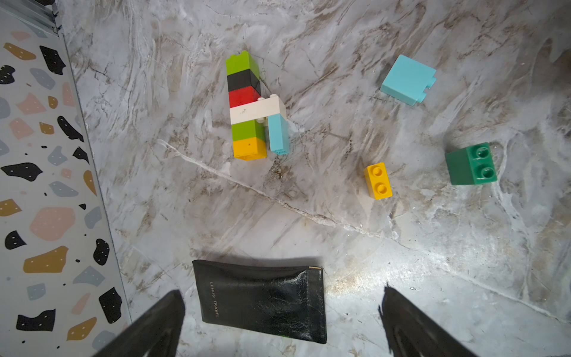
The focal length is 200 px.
> Given the small dark green brick at <470, 164>, is the light blue brick at <407, 79> down or up from it in the picture?
[a] up
[b] down
a
> Is the light blue brick at <407, 79> too big across to fit between gripper fingers set to 92 millimetres?
[a] No
[b] Yes
a
> What camera-frame translation would place the yellow brick at <378, 181> exactly where the small dark green brick at <470, 164> is (left/right, up/down, forward/back)?
[a] left by 72 millimetres; up by 14 millimetres; back by 19 millimetres
[b] right by 72 millimetres; up by 14 millimetres; back by 19 millimetres
b
> Does the yellow brick at <378, 181> have a width smaller than 8 millimetres?
[a] No
[b] Yes
a
> The camera is staying still. Which way should the light blue brick at <407, 79> move so it's centred from side to side in the photo?
[a] right
[b] left
b
